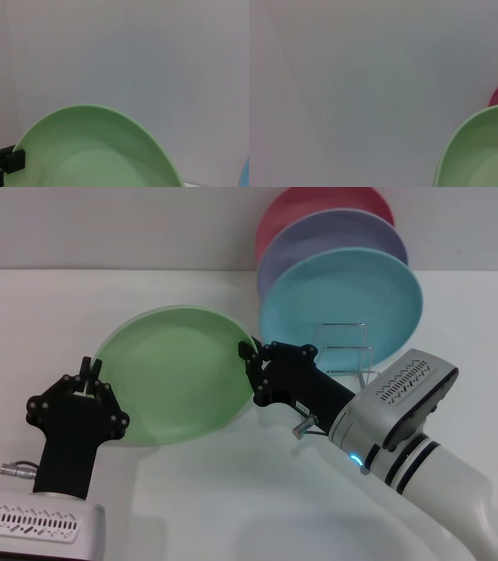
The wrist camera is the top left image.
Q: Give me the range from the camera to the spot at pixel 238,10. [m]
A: About 0.343 m.
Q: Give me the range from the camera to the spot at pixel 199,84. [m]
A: About 0.385 m.
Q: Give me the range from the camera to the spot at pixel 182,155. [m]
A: About 0.422 m.
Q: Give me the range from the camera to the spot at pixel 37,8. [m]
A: About 0.474 m.
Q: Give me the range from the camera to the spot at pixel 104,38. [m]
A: About 0.433 m.
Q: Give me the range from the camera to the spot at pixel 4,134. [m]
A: About 0.591 m.
